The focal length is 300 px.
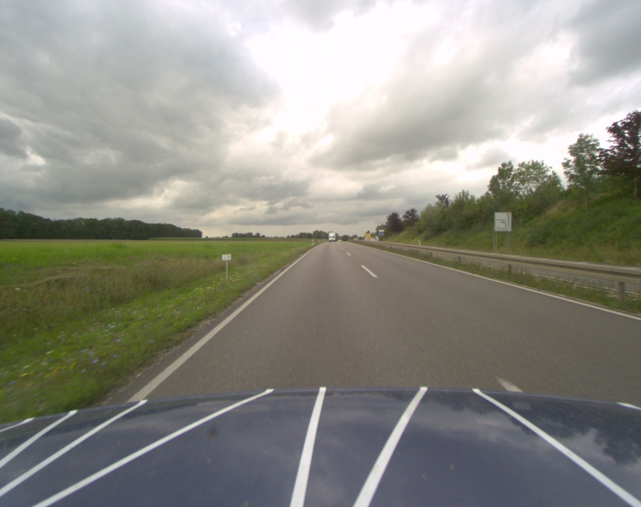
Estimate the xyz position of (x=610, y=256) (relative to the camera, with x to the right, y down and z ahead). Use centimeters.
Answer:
(2017, 14, 2053)

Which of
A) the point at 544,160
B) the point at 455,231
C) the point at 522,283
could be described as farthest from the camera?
the point at 455,231

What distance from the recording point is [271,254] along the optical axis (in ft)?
95.6

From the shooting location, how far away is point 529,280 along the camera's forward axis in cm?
936

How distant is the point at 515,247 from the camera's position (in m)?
31.4

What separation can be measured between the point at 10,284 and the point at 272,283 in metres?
6.57

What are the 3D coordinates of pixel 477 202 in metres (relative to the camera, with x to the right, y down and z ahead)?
(27.49, -9.02, 51.53)

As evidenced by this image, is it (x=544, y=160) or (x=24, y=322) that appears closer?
(x=24, y=322)

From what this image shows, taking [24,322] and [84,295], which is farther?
[84,295]

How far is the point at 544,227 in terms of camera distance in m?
28.7

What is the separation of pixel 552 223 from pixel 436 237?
95.4 ft

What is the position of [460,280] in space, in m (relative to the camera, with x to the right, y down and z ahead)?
(4.94, 0.92, 10.51)

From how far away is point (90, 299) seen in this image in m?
7.92

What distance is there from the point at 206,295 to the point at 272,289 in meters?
1.94

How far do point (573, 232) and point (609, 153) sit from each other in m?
7.93

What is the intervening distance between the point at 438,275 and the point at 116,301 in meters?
10.7

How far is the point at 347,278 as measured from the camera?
11.6m

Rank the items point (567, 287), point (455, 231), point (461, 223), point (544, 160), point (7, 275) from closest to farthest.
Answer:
point (7, 275) < point (567, 287) < point (544, 160) < point (461, 223) < point (455, 231)

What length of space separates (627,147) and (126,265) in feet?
124

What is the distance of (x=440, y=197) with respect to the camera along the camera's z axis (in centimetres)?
6594

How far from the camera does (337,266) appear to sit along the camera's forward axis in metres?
15.5

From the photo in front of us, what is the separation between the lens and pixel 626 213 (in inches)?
943

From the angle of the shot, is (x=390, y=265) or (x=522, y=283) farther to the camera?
(x=390, y=265)
